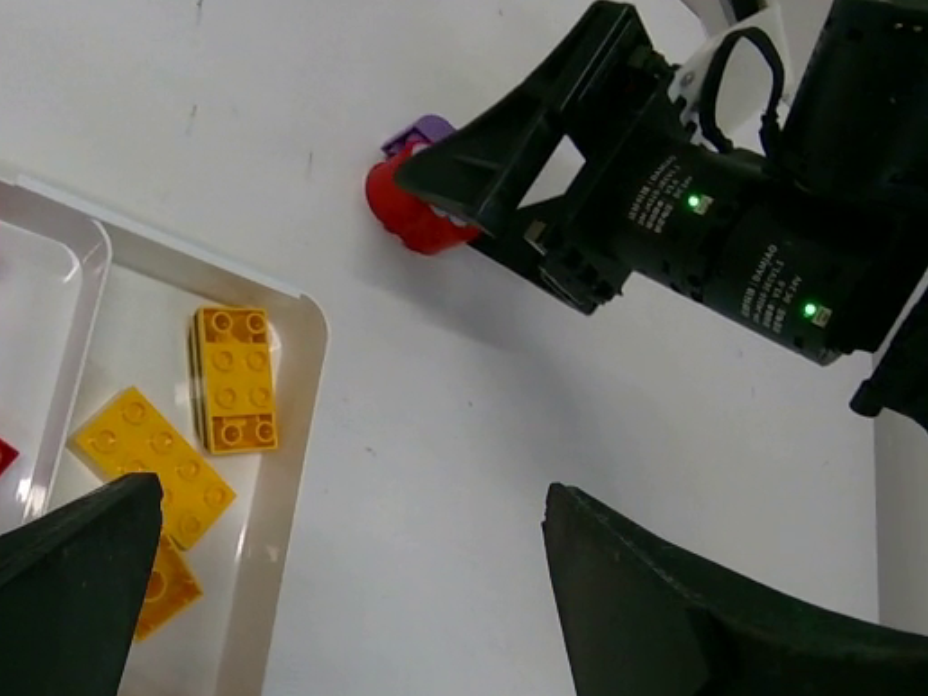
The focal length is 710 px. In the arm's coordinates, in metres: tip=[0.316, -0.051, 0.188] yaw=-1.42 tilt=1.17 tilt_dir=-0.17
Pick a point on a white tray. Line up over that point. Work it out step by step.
White tray: at (193, 678)
Where the gripper would land: (103, 517)
Error right in the image ~ 0.043 m
Error up in the image ~ -0.066 m
Image right, in the arm's axes = (cos(yaw), sin(yaw)) = (cos(-1.42), sin(-1.42)) = (0.150, -0.989)
Image up, in the arm's axes = (-sin(yaw), cos(yaw)) = (0.989, 0.150)
Move = error right * image right + error up * image up = 0.043 * (0.150, -0.989) + (-0.066) * (0.989, 0.150) = (-0.059, -0.052) m
New position = tip + move = (0.316, -0.051) + (-0.059, -0.052) = (0.257, -0.103) m
Distance to move = sqrt((-0.059)**2 + (-0.052)**2) = 0.079 m
Lined up before moving (within 0.02 m)? 0.079 >= 0.02, so no
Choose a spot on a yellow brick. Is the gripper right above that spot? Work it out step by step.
Yellow brick: at (130, 437)
Where the gripper would land: (103, 517)
Error right in the image ~ 0.002 m
Error up in the image ~ 0.031 m
Image right, in the arm's axes = (cos(yaw), sin(yaw)) = (cos(-1.42), sin(-1.42)) = (0.150, -0.989)
Image up, in the arm's axes = (-sin(yaw), cos(yaw)) = (0.989, 0.150)
Move = error right * image right + error up * image up = 0.002 * (0.150, -0.989) + 0.031 * (0.989, 0.150) = (0.031, 0.003) m
New position = tip + move = (0.316, -0.051) + (0.031, 0.003) = (0.347, -0.048) m
Distance to move = sqrt(0.031**2 + 0.003**2) = 0.031 m
Lined up (within 0.02 m)? 0.031 >= 0.02, so no
